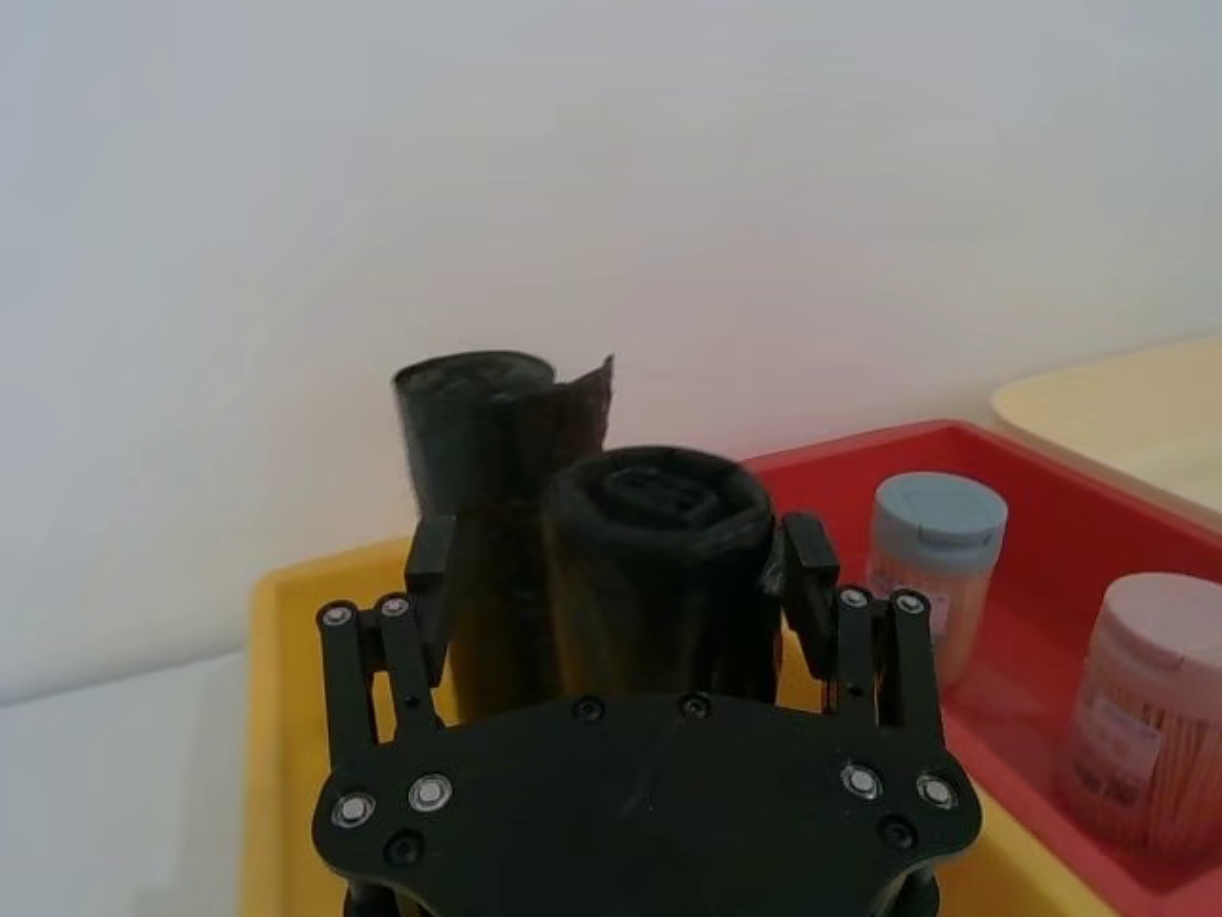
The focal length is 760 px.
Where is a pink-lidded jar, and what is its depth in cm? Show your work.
Location: (1138, 774)
Edges: (1138, 574), (1138, 847)
Size in the image = 847 - 574 = 273 px
Real size ≈ 8.9 cm
Depth = focal length · real size / size in the image = 760 · 8.9 / 273 = 24.8 cm
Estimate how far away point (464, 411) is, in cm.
20.0
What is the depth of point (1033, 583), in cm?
36.8
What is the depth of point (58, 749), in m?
0.311
